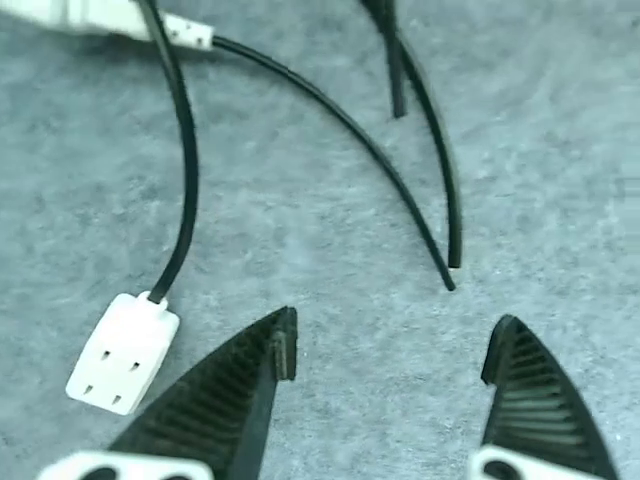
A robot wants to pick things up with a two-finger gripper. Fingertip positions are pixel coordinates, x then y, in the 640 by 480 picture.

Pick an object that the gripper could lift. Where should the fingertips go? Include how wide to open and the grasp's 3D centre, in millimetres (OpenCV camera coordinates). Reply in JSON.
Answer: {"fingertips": [[405, 168], [481, 151]], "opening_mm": 28, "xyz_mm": [40, -29, 163]}

